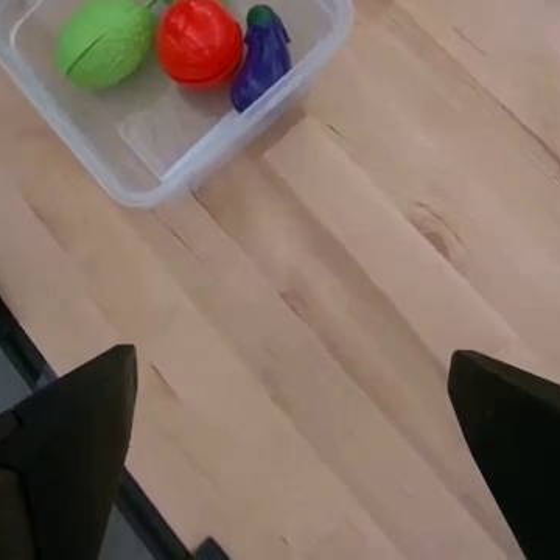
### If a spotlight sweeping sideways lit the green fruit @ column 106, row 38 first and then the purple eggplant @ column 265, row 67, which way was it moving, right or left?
Right.

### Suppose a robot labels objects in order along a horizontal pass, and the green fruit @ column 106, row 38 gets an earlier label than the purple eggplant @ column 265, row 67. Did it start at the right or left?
Left.

